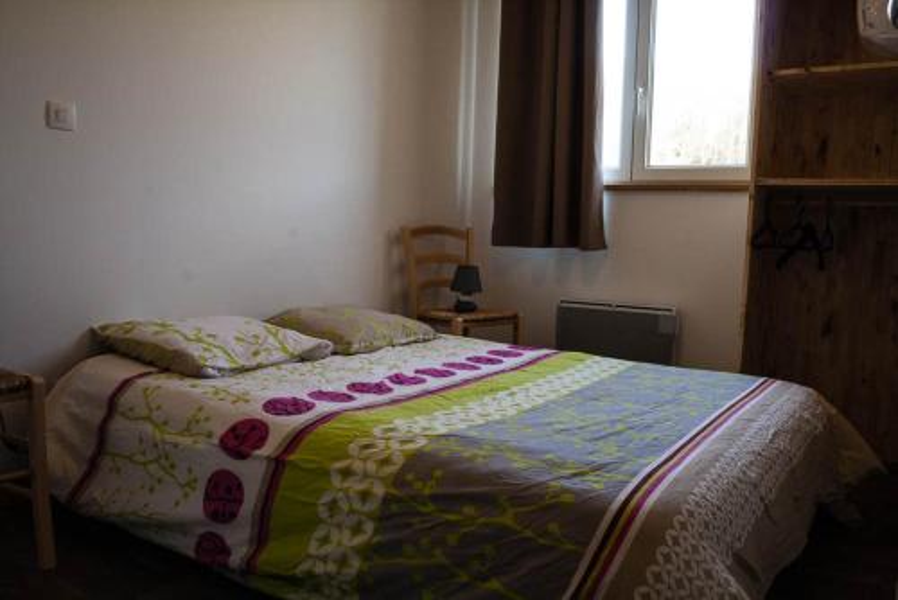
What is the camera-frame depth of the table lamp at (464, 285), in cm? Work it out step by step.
Edges: (466, 263), (466, 313)
True size parallel to the image plane: about 24.6 cm
Size in the image = 313 - 263 = 50 px
Focal length: about 730 px
Depth = focal length * true size / size in the image = 730 * 24.6 / 50 = 359.2 cm
